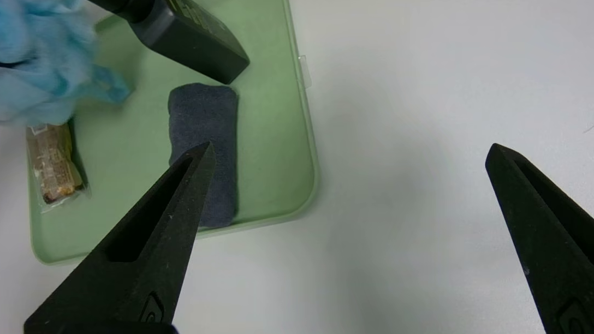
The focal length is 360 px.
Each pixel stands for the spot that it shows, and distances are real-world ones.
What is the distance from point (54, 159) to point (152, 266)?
411mm

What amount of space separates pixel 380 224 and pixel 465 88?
0.12 metres

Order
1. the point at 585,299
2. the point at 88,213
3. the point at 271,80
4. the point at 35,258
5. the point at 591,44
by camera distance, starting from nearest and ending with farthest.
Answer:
the point at 585,299 < the point at 591,44 < the point at 271,80 < the point at 88,213 < the point at 35,258

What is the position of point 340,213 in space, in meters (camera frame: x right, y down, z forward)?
(0.037, 0.038, 0.290)

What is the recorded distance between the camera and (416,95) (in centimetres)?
27.3

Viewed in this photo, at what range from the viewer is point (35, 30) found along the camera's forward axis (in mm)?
275

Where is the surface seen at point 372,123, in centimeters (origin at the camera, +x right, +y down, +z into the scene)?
(6.2, -3.5, 28.6)

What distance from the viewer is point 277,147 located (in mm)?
321

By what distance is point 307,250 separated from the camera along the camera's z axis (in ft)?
0.98

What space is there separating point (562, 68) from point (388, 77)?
120 millimetres

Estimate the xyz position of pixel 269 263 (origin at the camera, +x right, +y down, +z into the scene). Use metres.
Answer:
(-0.024, 0.086, 0.314)

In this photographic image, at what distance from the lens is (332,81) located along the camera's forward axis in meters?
0.31

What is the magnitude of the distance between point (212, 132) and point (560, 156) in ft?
0.86

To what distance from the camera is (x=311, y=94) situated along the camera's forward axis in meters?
0.31

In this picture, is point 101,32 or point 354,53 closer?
point 354,53

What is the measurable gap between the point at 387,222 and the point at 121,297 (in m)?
0.23

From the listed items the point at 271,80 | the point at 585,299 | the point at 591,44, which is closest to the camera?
the point at 585,299

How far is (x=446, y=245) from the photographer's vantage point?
252mm

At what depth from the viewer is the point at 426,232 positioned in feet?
0.85

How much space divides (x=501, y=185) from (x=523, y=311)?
0.18m

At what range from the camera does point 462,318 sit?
0.24 metres

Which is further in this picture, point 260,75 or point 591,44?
point 260,75

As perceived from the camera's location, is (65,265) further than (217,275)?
Yes
